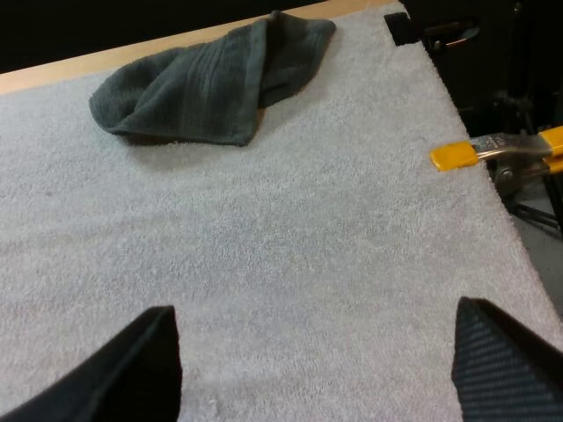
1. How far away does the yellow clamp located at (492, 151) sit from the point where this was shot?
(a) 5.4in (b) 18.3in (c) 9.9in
(b)
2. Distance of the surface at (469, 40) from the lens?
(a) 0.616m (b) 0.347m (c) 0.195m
(a)
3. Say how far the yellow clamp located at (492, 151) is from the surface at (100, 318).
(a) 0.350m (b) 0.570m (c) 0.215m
(a)
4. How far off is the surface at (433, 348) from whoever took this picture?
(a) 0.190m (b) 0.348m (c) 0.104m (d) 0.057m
(b)
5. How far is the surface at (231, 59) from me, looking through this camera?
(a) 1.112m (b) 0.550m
(b)
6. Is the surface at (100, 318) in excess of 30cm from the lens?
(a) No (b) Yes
(b)
